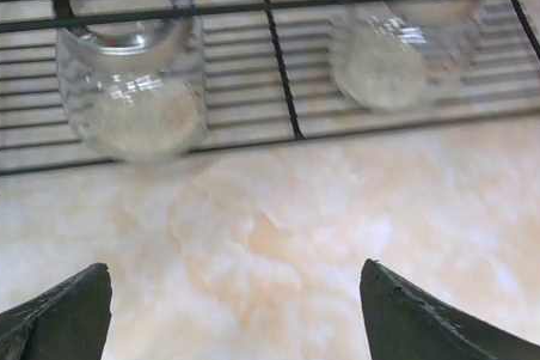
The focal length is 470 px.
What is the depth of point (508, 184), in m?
0.34
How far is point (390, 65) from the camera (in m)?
0.29
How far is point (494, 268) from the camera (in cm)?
31.9
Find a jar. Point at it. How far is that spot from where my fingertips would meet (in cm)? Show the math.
Where the fingertips would meet: at (237, 273), depth: about 14.9 cm
Jar: at (132, 77), depth: about 23.4 cm
Ahead = object depth - fingertip depth = 23.4 - 14.9 = 8.5 cm
Right of the fingertips: about -5.5 cm
Down from the fingertips: about -8.7 cm
Straight-line distance = sqrt(ahead^2 + right^2 + down^2) = sqrt(8.5^2 + (-5.5)^2 + (-8.7)^2) = 13.3 cm
